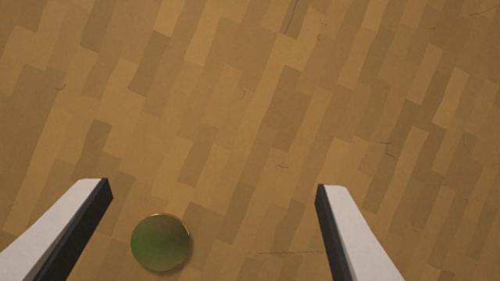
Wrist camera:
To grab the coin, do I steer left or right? Left.
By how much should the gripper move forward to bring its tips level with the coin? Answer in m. 0.019 metres.
